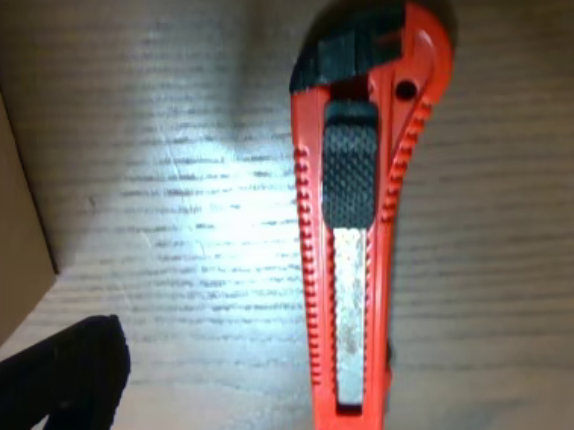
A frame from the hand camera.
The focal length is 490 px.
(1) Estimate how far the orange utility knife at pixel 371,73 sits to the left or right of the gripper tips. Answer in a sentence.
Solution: It's 0.2 centimeters right.
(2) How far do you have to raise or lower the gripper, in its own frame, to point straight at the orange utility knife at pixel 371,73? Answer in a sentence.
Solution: Move the gripper 4.5 centimeters up.
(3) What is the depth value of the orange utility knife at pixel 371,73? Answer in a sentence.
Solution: I'd estimate 11.3 centimeters.
